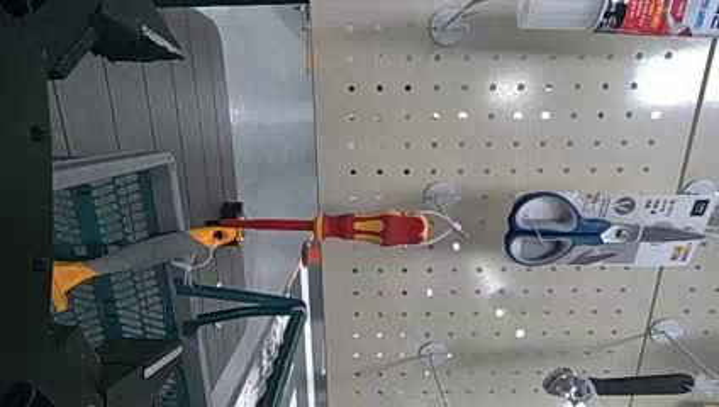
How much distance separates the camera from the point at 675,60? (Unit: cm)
36.5 cm
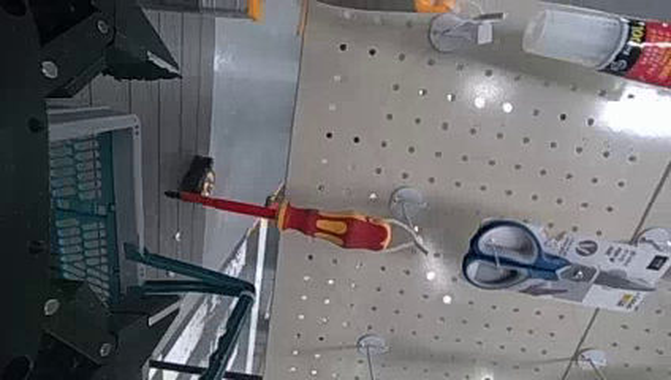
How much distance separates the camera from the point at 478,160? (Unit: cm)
36.1 cm
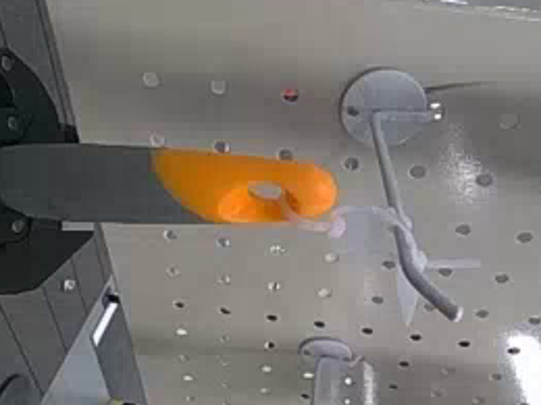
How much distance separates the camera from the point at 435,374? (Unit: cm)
28.7 cm
